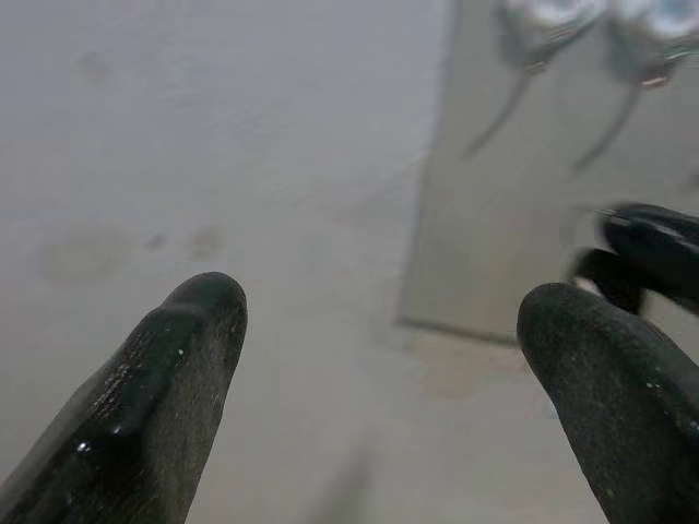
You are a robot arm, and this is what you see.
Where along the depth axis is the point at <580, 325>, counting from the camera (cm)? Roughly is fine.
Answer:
The depth is 8 cm.
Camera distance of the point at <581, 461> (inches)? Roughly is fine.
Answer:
3 in from the camera.
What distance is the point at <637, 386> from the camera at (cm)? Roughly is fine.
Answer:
6 cm from the camera.
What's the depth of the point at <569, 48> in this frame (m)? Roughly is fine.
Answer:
It's 0.25 m away.
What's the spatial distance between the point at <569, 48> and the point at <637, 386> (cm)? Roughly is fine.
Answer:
roughly 24 cm
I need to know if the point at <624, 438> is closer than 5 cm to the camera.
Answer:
No.
